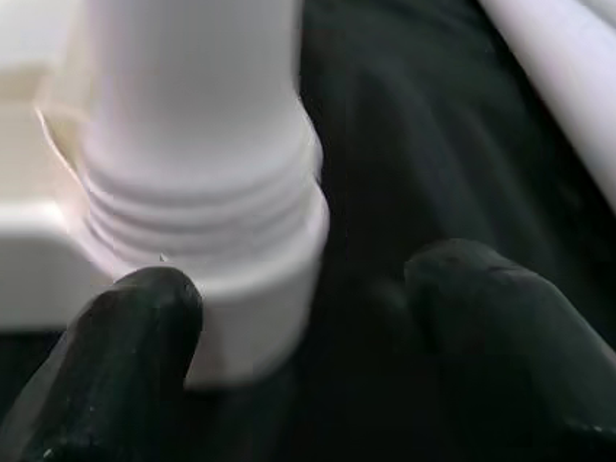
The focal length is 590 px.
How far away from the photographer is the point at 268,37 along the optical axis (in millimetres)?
94

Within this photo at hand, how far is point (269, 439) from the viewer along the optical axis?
0.418 feet

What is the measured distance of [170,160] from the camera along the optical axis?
99 mm

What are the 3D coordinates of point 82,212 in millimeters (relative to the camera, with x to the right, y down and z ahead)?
(-46, -4, 117)

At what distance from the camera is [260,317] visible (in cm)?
12.2

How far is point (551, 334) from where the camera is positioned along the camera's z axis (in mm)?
69

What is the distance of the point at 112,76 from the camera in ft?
0.308

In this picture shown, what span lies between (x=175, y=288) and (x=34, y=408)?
0.030 m

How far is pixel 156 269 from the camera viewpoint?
92 mm

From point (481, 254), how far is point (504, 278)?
0.038 feet

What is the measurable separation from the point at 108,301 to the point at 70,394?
0.019 metres

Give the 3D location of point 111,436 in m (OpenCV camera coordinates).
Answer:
(-0.020, 0.021, 0.059)

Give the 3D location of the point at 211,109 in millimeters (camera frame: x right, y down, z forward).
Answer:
(-16, -20, 95)

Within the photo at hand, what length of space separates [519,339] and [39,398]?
0.054m

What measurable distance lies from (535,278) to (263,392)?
0.246 feet

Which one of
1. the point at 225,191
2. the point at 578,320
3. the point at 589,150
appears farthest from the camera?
the point at 589,150

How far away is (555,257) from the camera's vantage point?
0.618ft

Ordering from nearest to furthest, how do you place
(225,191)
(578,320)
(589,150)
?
(578,320)
(225,191)
(589,150)

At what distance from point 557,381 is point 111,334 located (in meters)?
0.050

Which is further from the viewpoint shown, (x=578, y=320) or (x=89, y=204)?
(x=89, y=204)

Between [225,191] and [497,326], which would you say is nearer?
[497,326]

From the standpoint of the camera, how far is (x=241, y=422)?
13.0cm

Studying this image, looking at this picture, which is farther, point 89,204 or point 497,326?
point 89,204
